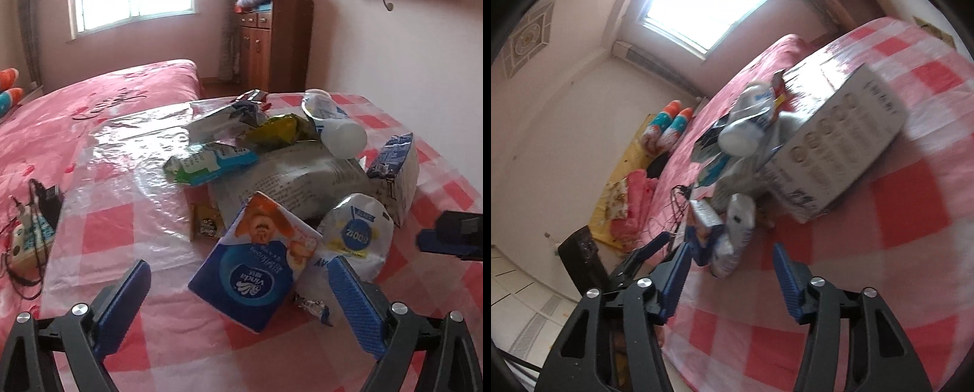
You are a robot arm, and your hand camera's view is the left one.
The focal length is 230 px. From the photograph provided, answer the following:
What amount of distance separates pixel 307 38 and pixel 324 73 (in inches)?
12.53

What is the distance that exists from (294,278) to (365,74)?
1.218 meters

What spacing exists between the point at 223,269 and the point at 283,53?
1.643 metres

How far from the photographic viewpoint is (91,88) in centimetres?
100.4

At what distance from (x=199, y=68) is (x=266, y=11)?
125.7 centimetres

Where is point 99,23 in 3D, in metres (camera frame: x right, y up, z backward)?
(-1.574, 1.928, -1.653)

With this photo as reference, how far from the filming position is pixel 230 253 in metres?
0.133

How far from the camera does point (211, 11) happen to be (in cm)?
186.0

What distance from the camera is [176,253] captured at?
0.182m

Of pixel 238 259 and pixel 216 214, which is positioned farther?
pixel 216 214

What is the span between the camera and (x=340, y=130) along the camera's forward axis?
6.92 inches

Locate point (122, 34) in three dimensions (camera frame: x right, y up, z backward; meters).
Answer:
(-1.265, 1.730, -1.771)

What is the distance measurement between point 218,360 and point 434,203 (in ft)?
0.995

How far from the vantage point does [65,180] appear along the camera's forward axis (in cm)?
40.7

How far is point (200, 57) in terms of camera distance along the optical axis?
2191 millimetres

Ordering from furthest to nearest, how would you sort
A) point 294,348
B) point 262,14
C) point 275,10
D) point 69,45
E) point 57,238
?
point 69,45, point 262,14, point 275,10, point 57,238, point 294,348

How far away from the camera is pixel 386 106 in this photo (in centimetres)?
86.9

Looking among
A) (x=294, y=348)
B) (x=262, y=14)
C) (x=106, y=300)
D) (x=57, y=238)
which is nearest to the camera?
(x=106, y=300)

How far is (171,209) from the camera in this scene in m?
0.220

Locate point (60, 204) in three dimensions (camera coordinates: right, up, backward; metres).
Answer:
(-0.248, -0.012, -0.246)

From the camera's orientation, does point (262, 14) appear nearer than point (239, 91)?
Yes

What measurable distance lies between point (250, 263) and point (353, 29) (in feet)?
4.435
